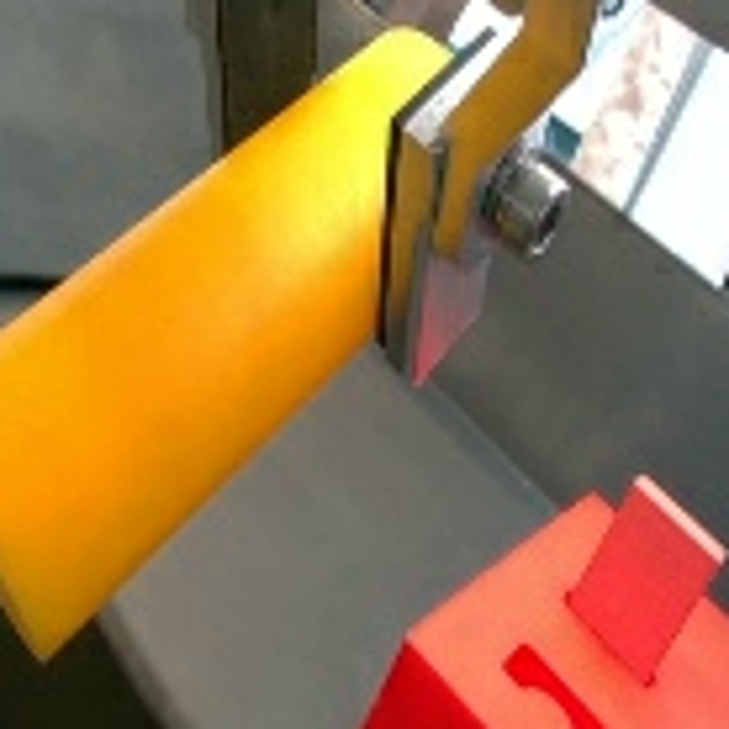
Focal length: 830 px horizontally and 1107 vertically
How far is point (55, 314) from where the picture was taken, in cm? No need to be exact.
11 centimetres
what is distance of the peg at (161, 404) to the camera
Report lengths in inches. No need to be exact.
4 inches
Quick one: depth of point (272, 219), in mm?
123 millimetres
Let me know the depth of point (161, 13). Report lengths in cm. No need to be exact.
53 centimetres
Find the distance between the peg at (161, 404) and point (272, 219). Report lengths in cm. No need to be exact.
3 centimetres
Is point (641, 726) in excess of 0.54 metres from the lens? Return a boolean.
false
